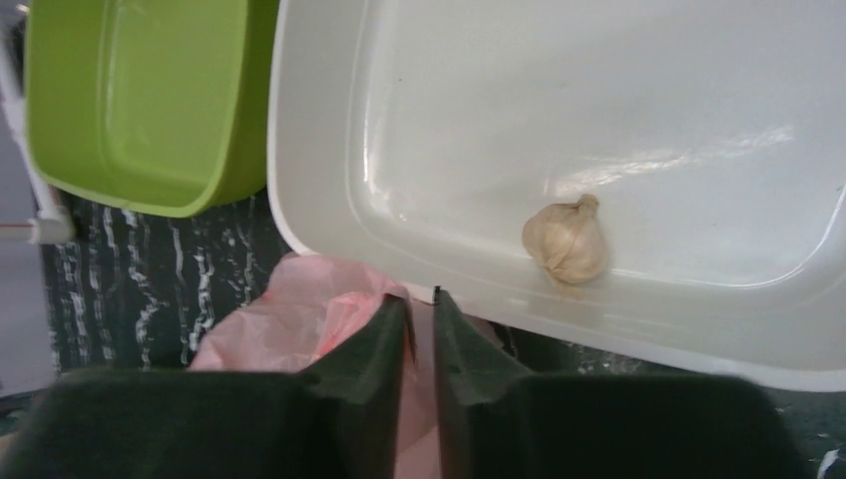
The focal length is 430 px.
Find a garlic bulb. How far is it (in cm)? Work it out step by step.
Pixel: (566, 239)
Endpoints: (555, 204), (578, 285)
Apparent span = √((578 - 555)² + (285 - 204)²) = 84 px
Real span ≈ 4.8 cm
Depth = focal length · real span / apparent span = 430 · 4.8 / 84 = 24.6 cm
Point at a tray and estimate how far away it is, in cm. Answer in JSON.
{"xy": [329, 150], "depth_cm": 33.4}
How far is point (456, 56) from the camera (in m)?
0.313
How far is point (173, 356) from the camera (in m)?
0.497
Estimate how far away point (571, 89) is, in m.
0.275
